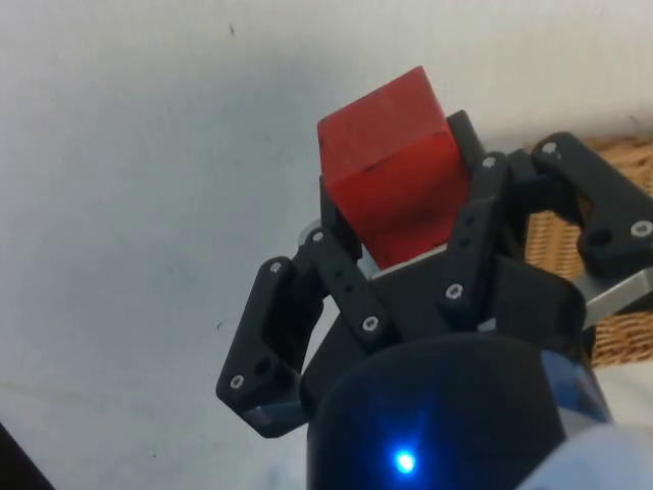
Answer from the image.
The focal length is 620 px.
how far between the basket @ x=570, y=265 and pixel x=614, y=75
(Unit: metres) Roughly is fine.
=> About 0.14 metres, straight-line.
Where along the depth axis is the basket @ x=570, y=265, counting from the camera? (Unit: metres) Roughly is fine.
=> The basket @ x=570, y=265 sits about 0.46 metres away.
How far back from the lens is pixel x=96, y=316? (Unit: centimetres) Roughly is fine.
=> It's 50 centimetres away.
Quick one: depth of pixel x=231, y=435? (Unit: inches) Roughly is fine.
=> That's 24 inches.
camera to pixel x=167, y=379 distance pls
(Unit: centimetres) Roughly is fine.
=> Around 56 centimetres.
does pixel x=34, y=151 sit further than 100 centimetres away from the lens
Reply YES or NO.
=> NO
